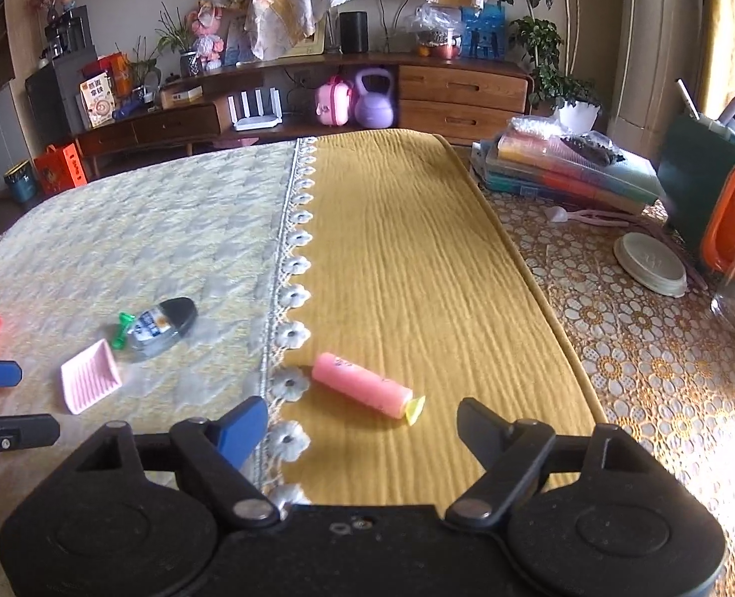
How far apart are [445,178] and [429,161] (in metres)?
0.044

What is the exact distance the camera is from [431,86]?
1258mm

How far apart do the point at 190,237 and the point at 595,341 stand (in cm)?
34.2

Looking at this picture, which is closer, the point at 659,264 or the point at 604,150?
the point at 659,264

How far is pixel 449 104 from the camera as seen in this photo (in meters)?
1.290

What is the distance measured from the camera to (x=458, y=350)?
0.213m

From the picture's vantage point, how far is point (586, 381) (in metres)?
0.190

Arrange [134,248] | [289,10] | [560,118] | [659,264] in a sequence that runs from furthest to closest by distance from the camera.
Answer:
[289,10]
[560,118]
[134,248]
[659,264]

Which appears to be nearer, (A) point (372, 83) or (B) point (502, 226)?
(B) point (502, 226)

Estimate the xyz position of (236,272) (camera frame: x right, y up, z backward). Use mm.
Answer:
(-99, 20, -272)

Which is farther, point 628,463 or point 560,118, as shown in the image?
point 560,118

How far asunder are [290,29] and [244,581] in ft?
6.123

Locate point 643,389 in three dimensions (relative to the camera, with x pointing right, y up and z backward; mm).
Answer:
(177, -55, -184)

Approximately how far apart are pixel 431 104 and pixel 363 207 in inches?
47.80

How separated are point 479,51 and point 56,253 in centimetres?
169.8

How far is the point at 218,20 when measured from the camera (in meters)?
1.392

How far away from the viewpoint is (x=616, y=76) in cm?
105.8

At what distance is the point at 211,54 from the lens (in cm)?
149.5

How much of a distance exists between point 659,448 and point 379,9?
185.1 cm

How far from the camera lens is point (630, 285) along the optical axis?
257 mm

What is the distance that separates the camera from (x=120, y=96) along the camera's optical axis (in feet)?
5.494

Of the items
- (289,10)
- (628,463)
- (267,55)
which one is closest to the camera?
(628,463)

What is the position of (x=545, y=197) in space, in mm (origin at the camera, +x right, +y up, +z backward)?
(187, 108, -351)
